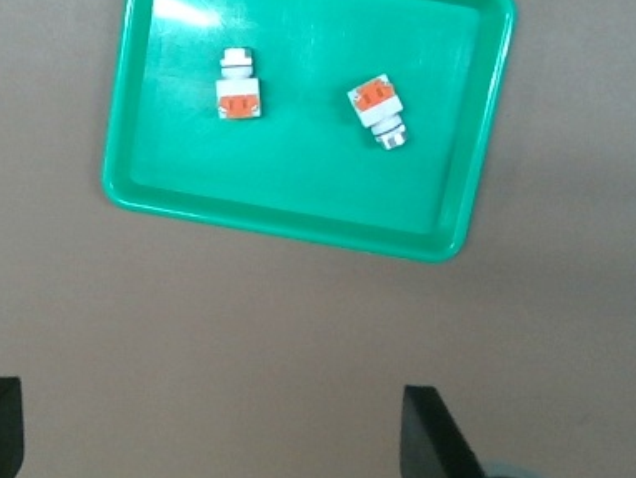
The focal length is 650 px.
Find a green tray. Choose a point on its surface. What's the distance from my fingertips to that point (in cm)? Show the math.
Where the fingertips would meet: at (212, 422), depth ≈ 16.4 cm
Green tray: at (327, 22), depth ≈ 58.2 cm
Ahead = object depth - fingertip depth = 58.2 - 16.4 = 41.8 cm
Right of the fingertips ≈ 7.7 cm
Down from the fingertips ≈ -20.3 cm
Distance = √(ahead² + right² + down²) = √(41.8² + 7.7² + (-20.3)²) = 47.1 cm
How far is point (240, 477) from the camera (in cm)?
66.2
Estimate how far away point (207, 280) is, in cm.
62.7
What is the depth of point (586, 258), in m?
0.613
